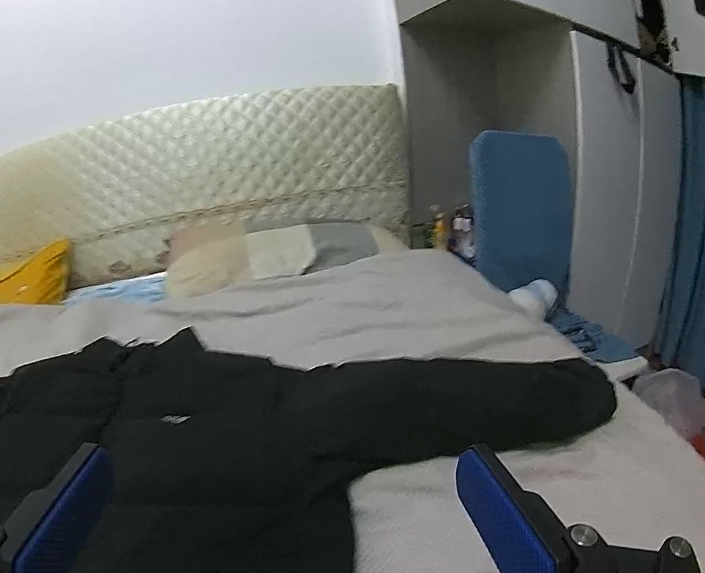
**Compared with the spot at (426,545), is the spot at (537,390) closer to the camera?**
No

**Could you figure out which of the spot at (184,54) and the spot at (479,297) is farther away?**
spot at (184,54)

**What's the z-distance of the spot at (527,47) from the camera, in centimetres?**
111.3

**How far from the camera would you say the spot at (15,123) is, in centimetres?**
98.8

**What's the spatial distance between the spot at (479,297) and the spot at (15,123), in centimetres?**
155.3

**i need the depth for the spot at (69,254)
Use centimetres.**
109.2

